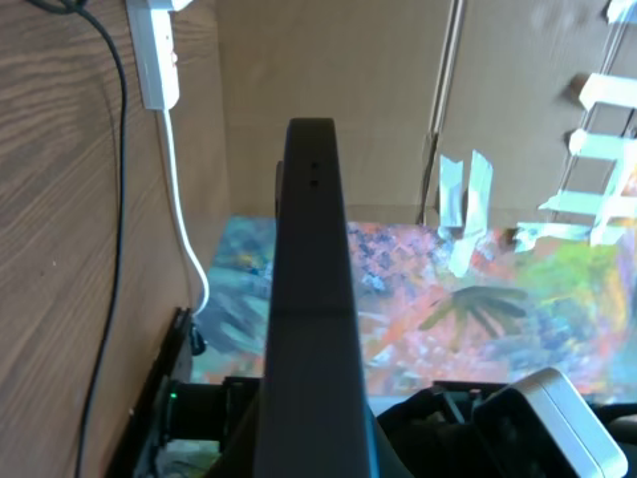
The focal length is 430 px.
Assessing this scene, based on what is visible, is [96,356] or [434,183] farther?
[434,183]

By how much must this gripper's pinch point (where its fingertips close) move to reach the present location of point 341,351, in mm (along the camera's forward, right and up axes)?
(-25, 5, 16)

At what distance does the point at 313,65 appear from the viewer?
2.753 ft

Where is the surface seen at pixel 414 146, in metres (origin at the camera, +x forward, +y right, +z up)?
(0.927, 0.206, 0.198)

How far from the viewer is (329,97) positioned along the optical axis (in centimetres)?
87.1

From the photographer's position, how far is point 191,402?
0.480 metres

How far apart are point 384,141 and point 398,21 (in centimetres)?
22.9

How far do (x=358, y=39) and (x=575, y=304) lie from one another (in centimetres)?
89.0

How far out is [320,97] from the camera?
870 millimetres

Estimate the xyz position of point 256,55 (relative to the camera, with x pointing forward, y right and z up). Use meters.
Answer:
(0.825, -0.118, 0.352)

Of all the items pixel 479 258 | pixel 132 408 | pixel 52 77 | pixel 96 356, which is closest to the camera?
pixel 52 77

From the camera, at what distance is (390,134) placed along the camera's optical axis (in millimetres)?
913

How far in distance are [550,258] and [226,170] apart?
31.96 inches

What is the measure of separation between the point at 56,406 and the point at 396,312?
36.48 inches

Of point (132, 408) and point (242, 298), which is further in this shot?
point (242, 298)

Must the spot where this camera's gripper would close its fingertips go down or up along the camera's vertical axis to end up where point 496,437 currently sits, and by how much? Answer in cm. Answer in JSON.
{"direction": "down", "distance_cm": 5.1}

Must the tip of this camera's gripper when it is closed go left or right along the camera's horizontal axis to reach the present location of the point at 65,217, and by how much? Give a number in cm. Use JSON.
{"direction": "left", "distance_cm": 19.2}

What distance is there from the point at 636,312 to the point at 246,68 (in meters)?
1.186

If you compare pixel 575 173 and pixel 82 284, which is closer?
pixel 82 284

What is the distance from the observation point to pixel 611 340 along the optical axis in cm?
121.7

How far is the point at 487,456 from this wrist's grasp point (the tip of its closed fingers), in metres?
0.139

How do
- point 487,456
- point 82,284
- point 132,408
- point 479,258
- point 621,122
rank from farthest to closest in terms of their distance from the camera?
1. point 479,258
2. point 621,122
3. point 132,408
4. point 82,284
5. point 487,456

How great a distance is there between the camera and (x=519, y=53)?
83.4 centimetres

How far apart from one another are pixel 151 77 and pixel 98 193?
0.148 metres

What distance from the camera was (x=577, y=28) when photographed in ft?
2.667

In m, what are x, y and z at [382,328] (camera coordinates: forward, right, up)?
(1.182, 0.176, -0.245)

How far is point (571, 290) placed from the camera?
112.4cm
